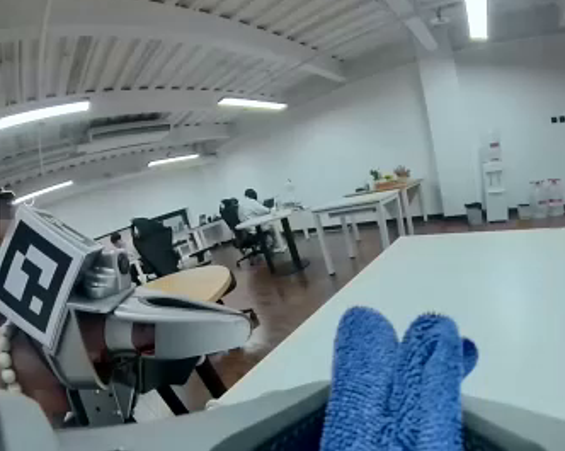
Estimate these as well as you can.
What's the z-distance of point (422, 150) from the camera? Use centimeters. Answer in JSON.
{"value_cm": 354}
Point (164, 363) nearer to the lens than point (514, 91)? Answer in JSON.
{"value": true}
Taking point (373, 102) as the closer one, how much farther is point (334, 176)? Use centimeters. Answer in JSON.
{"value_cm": 81}
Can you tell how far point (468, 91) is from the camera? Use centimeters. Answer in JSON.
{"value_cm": 279}
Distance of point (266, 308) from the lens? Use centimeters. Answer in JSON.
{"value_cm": 263}
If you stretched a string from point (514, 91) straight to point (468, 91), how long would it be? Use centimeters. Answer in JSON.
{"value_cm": 65}
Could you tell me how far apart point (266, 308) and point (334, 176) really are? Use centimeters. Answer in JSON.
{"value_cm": 294}
